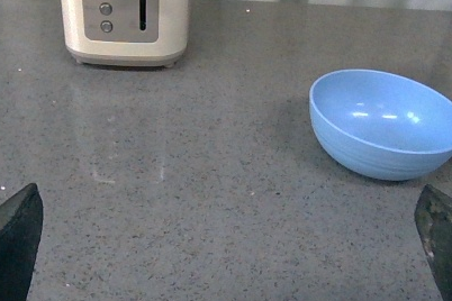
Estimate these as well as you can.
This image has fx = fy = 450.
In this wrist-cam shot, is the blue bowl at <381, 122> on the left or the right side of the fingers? right
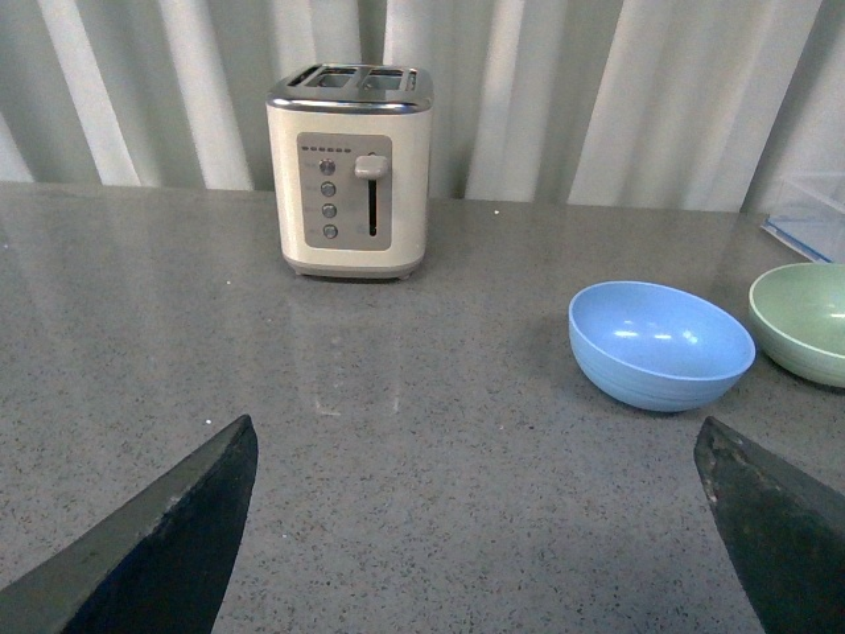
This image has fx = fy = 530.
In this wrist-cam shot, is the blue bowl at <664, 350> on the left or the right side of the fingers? right
